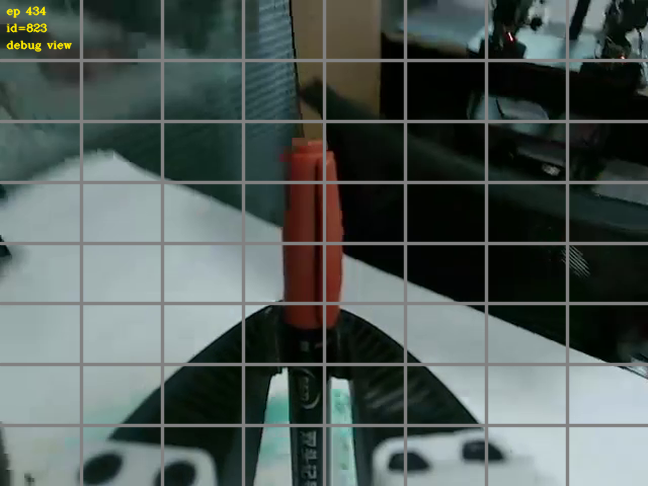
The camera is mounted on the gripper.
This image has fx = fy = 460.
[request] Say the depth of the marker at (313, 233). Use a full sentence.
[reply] The marker at (313, 233) lies at roughly 11.3 centimeters from the camera.
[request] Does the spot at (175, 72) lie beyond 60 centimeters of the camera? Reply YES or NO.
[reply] YES.
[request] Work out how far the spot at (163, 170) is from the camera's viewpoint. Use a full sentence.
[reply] From the viewpoint of this photo, the spot at (163, 170) is 96.0 centimeters away.
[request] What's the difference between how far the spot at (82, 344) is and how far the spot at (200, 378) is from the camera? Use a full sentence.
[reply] From the camera, the spot at (82, 344) is more distant than the spot at (200, 378) by 39.4 centimeters.
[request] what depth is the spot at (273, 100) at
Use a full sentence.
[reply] Relative to the camera, the spot at (273, 100) sits at a depth of 118.3 centimeters.
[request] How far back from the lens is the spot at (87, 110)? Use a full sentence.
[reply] Seen from the camera, the spot at (87, 110) lies at a depth of 77.6 centimeters.
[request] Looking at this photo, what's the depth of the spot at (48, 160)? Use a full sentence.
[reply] The estimated depth of the spot at (48, 160) from the camera is 73.7 centimeters.
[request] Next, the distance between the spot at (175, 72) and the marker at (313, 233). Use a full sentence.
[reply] distance from the spot at (175, 72) to the marker at (313, 233) is roughly 91.9 centimeters
